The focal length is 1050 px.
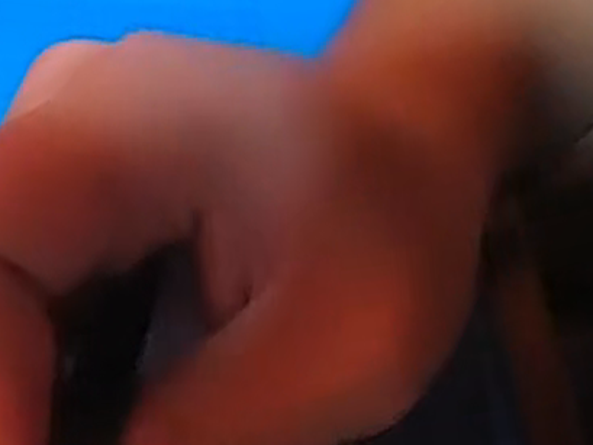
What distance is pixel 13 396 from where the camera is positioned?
0.129 meters

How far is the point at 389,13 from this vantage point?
254 mm

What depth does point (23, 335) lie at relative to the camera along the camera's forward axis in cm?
13.0

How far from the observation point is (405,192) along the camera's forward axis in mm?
191

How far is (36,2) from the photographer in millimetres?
376

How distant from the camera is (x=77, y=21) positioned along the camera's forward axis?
378mm

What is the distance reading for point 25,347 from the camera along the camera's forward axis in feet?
0.426

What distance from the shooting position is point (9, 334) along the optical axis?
5.05 inches

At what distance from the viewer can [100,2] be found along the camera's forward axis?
1.240ft
